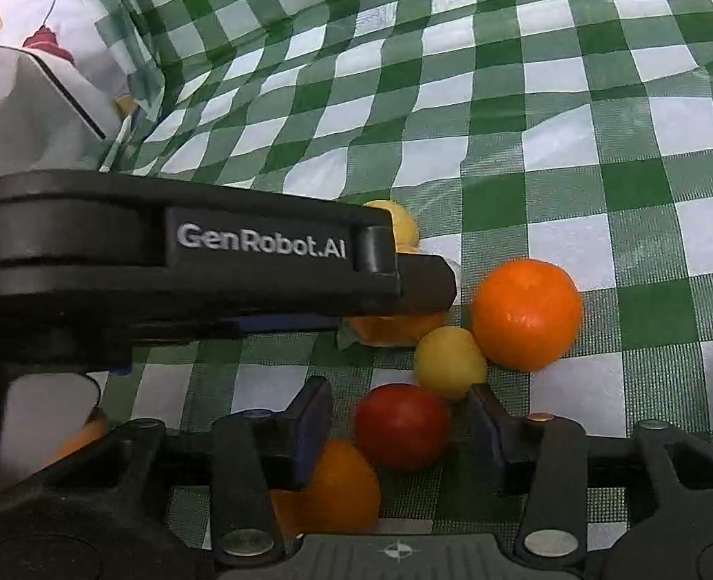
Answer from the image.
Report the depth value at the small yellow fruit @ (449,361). 6.5 in
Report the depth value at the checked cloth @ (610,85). 8.5 in
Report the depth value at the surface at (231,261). 3.3 in
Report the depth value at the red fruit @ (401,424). 5.9 in
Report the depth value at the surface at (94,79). 14.7 in
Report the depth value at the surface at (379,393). 6.2 in
